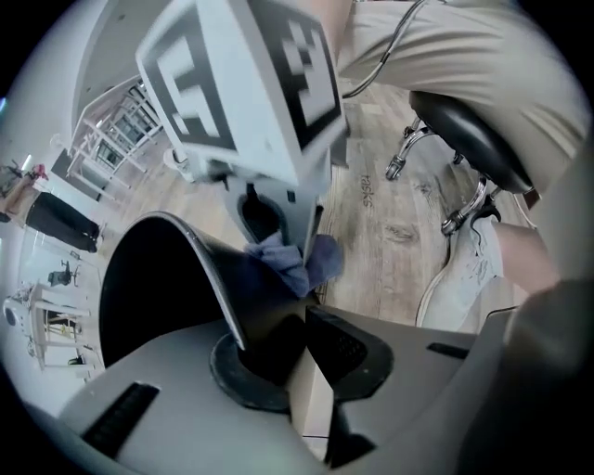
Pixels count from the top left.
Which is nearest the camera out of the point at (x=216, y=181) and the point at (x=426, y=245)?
the point at (x=216, y=181)
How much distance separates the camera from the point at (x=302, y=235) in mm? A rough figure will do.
117 millimetres
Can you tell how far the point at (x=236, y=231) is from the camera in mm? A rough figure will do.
353 millimetres
